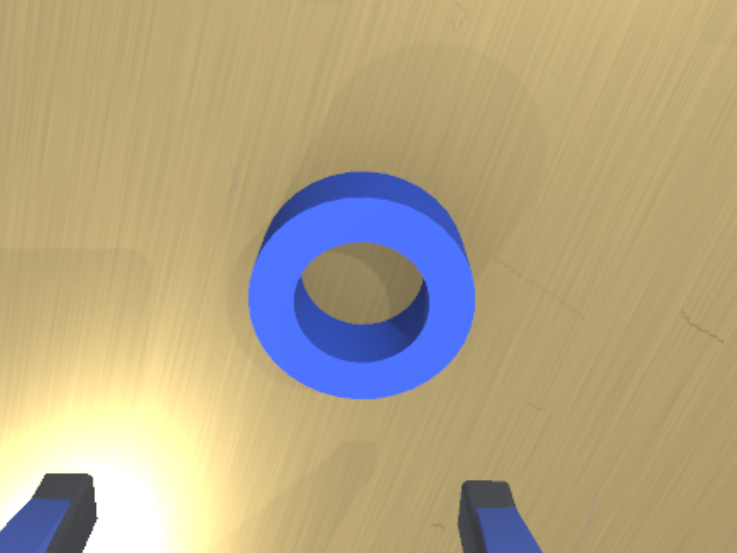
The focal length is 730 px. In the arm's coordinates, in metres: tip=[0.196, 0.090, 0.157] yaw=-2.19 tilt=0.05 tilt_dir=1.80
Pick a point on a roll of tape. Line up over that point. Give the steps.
Roll of tape: at (352, 345)
Going straight down, the gripper lands at: (303, 351)
Error right in the picture ≈ 0.014 m
Error up in the picture ≈ 0.010 m
Picture right, in the arm's axes = (cos(yaw), sin(yaw)) = (cos(-2.19), sin(-2.19)) = (-0.580, -0.814)
Picture up, in the arm's axes = (-sin(yaw), cos(yaw)) = (0.814, -0.580)
Move = error right × picture right + error up × picture up = 0.014 × (-0.580, -0.814) + 0.010 × (0.814, -0.580) = (0.000, -0.017) m
Target = tip + move = (0.196, 0.090) + (0.000, -0.017) = (0.196, 0.073) m
Distance to move = √(0.000² + (-0.017)²) = 0.017 m
Lined up before moving (within 0.02 m)? 0.017 < 0.02, so yes
